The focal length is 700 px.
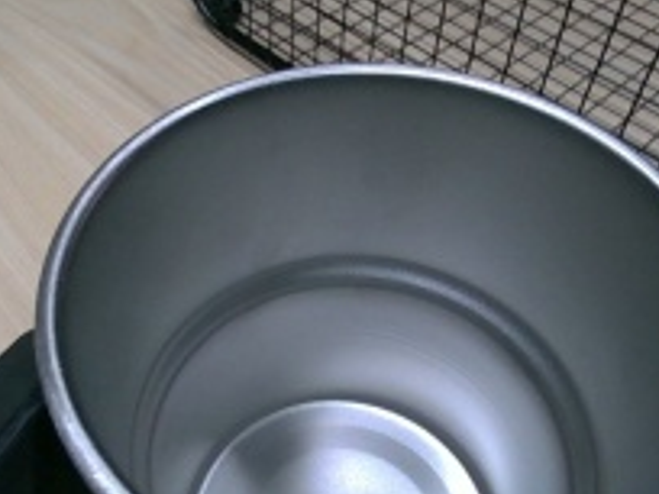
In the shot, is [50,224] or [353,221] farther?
[50,224]

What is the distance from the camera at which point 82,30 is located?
1.041 feet

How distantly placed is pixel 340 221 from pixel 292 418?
4.4cm

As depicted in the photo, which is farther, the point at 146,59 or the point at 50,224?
the point at 146,59

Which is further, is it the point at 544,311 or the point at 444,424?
the point at 444,424

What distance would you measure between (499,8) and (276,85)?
0.280m

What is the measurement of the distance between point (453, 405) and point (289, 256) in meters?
0.041

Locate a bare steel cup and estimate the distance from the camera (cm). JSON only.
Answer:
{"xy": [392, 398], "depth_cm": 13.0}

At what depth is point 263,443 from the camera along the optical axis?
12.7 centimetres

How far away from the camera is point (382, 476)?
123 mm

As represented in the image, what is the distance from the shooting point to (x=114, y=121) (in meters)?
0.277

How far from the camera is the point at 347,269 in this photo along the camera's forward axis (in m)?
0.115

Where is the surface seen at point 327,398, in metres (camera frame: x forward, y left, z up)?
(0.132, 0.000, -0.029)

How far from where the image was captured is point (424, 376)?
124 mm

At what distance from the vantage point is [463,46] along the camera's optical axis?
1.047 feet

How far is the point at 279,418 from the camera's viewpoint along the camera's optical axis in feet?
0.429

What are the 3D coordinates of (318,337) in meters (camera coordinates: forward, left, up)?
(0.123, 0.002, -0.016)

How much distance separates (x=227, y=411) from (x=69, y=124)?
0.191 metres
